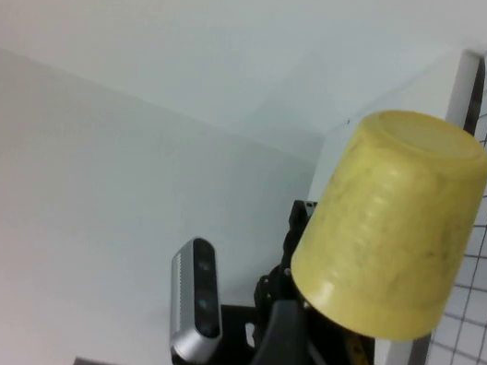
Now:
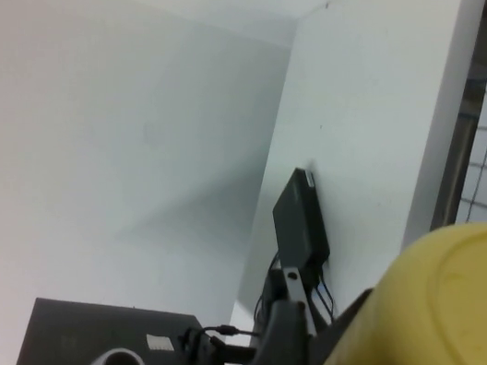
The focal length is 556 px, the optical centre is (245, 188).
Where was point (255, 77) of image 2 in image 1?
[286, 181]
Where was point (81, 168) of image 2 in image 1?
[129, 245]
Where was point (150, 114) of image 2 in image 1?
[194, 204]
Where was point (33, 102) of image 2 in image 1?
[98, 186]
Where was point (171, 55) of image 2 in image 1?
[216, 157]
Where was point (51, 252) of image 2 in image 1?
[92, 318]
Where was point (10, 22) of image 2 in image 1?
[90, 121]
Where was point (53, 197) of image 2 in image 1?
[101, 269]
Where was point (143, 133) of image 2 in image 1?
[186, 219]
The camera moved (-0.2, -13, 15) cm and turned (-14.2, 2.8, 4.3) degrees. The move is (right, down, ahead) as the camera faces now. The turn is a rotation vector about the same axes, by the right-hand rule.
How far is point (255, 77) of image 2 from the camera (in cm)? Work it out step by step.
Match in image 1: (286, 181)
Lens distortion: small
With the camera's turn undone = (286, 181) rotated by (14.2, -2.8, -4.3) degrees = (254, 38)
Parallax in y = 38 - 77 = -39 px
Pixels from centre = 38 - 188 = -150 px
Depth = (focal length * move down - pixels from centre * move ahead) / parallax = (556 * (-13) - (-150) * 15) / (-39) = (-7228 - (-2250)) / (-39) = -4978 / (-39) = 127.6 cm
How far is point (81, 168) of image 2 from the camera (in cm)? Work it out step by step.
Match in image 1: (129, 245)
Lens distortion: small
With the camera's turn undone = (129, 245) rotated by (14.2, -2.8, -4.3) degrees = (99, 116)
Parallax in y = 116 - 168 = -52 px
Pixels from centre = 116 - 188 = -72 px
Depth = (focal length * move down - pixels from centre * move ahead) / parallax = (556 * (-13) - (-72) * 15) / (-52) = (-7228 - (-1080)) / (-52) = -6148 / (-52) = 118.2 cm
